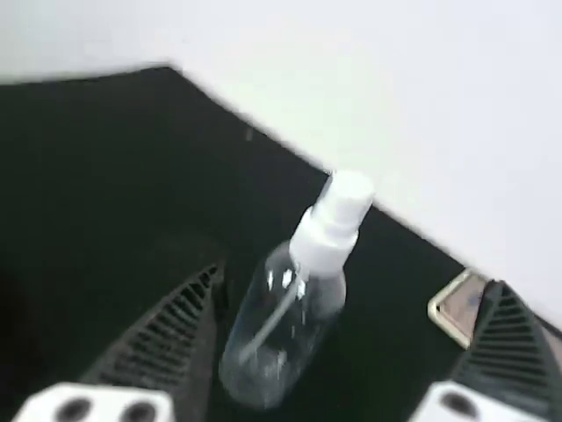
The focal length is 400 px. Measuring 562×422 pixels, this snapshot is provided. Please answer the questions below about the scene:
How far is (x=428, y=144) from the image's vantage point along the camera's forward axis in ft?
1.26

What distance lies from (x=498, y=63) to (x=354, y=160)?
162 millimetres

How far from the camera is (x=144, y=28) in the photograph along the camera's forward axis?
0.53m

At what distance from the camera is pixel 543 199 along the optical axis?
0.35 m

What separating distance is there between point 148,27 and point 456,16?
1.244 ft

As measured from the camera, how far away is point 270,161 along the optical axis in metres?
0.42

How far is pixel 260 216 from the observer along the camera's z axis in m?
0.35

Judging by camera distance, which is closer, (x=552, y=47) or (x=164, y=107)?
(x=552, y=47)

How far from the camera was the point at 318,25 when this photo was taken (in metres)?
0.40

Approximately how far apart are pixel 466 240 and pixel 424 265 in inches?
2.68

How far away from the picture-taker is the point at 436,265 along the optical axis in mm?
372

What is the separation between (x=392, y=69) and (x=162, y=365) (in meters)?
0.36

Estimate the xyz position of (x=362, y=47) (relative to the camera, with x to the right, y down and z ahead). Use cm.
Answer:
(8.3, -15.2, 38.2)

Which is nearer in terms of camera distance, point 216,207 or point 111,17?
point 216,207

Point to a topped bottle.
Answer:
[281, 330]

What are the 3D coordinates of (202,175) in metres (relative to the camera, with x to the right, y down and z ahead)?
(-0.068, -0.029, 0.368)

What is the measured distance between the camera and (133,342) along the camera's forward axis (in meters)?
0.09
